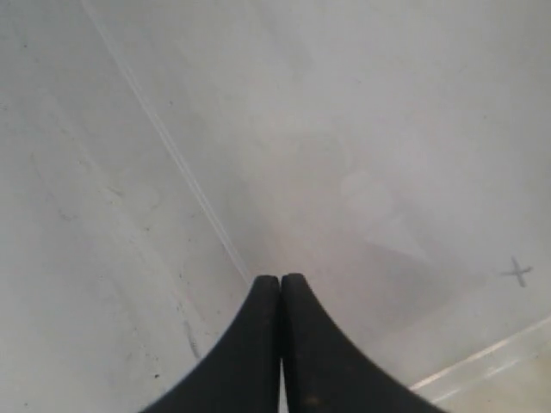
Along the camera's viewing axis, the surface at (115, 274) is 13.4 cm out.
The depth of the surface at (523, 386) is 13.2 cm.
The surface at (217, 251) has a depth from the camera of 13.2 cm.
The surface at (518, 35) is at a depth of 12.0 cm.
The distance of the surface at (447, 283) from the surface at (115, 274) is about 10.2 cm.
